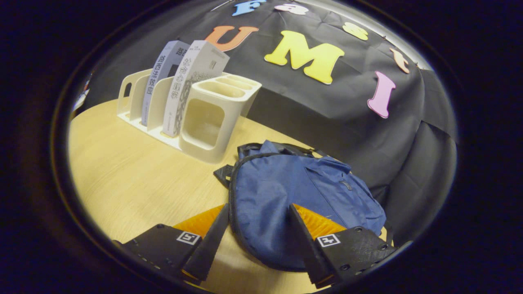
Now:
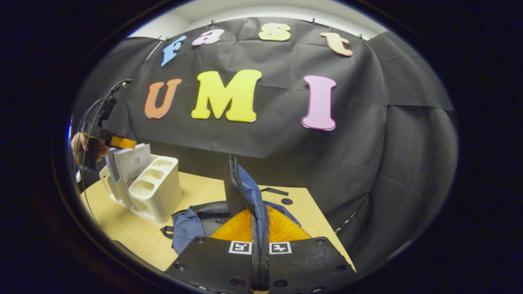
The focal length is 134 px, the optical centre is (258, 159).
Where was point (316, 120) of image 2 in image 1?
[377, 106]
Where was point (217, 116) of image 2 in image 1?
[294, 67]
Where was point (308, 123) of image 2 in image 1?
[371, 105]
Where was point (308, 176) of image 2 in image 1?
[350, 151]
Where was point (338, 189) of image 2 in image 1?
[369, 172]
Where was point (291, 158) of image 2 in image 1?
[347, 128]
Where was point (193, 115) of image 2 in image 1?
[266, 58]
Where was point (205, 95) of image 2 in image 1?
[286, 47]
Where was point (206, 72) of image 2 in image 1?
[292, 31]
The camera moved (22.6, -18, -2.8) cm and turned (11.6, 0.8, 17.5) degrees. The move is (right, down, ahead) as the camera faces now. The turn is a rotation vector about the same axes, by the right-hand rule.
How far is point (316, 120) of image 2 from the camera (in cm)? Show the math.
Match in image 1: (377, 106)
Lens distortion: too large to triangulate
Depth ≈ 52.2 cm
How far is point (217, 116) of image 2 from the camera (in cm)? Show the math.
Match in image 1: (294, 67)
Lens distortion: too large to triangulate
Depth ≈ 61.1 cm
